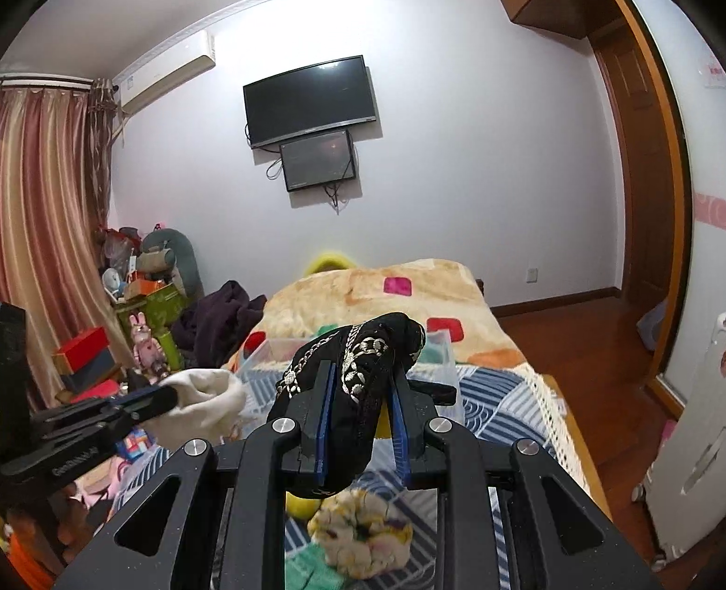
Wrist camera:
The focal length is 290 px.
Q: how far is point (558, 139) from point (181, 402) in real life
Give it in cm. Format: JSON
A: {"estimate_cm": 206.5}
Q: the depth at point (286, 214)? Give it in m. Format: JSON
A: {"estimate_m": 1.573}
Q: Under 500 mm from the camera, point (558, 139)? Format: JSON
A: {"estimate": false}
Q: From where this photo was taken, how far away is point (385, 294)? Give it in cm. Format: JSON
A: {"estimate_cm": 81.7}
